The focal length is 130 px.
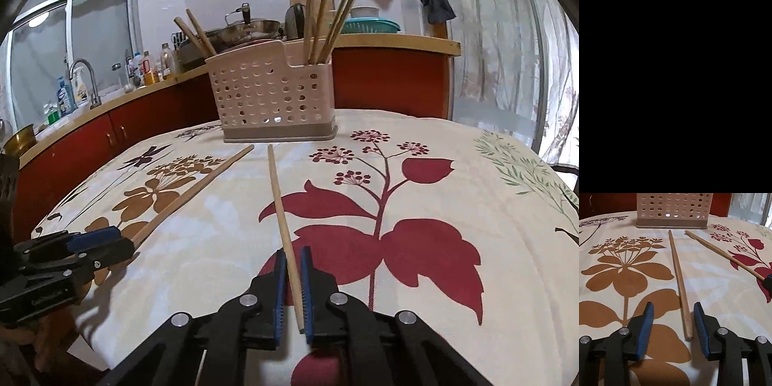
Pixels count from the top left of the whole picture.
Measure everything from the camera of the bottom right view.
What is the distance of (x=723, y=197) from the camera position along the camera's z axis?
537 mm

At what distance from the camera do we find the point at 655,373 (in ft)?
0.296

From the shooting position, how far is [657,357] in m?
0.100

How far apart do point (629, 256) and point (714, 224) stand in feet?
0.977

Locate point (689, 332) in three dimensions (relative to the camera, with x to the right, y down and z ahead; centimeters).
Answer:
(1.2, 4.0, 11.7)

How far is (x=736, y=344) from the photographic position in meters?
0.069

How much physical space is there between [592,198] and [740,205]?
4.734 feet

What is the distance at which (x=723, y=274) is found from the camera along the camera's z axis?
18.5 cm

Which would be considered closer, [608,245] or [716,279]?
[716,279]

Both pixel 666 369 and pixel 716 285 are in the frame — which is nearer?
pixel 666 369

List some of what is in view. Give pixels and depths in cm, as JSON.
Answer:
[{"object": "perforated holder", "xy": [672, 202], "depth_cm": 25.2}]

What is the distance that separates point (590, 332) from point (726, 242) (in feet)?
0.968

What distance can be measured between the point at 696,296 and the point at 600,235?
0.814ft

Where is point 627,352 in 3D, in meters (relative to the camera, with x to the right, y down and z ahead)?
(-0.027, 0.037, 0.067)

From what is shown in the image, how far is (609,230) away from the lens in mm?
270

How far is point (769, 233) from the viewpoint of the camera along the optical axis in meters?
0.417

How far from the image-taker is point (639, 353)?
0.233ft

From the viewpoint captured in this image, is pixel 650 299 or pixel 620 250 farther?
pixel 620 250
